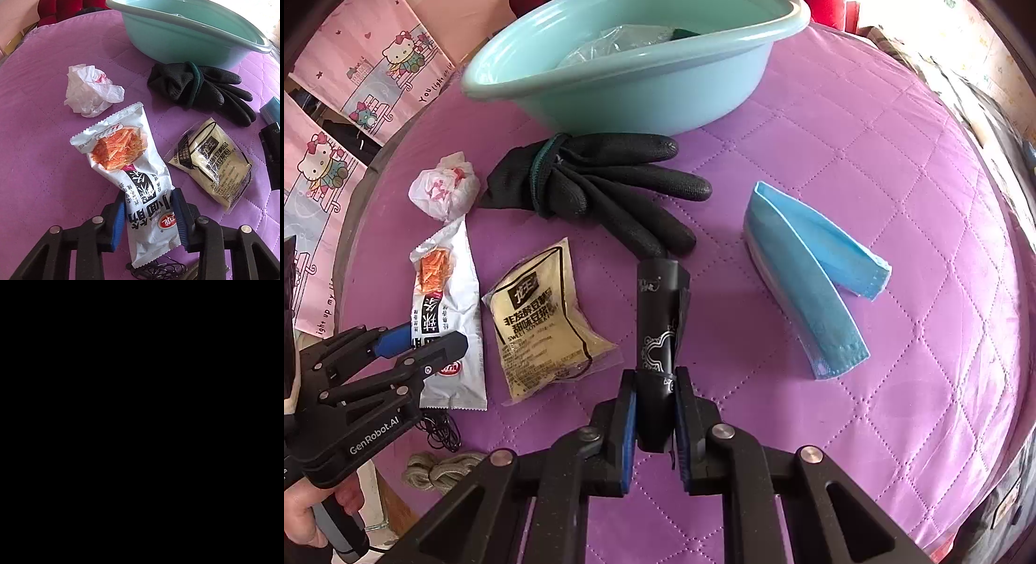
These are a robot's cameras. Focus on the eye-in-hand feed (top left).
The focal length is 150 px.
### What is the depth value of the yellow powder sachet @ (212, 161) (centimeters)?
13.3 cm

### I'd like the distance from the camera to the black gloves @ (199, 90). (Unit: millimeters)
145 mm

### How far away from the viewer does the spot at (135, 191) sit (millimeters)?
106 mm

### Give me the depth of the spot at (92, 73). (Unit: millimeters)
114 mm

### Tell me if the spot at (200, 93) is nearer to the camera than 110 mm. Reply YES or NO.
NO

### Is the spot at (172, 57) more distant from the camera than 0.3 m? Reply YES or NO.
NO

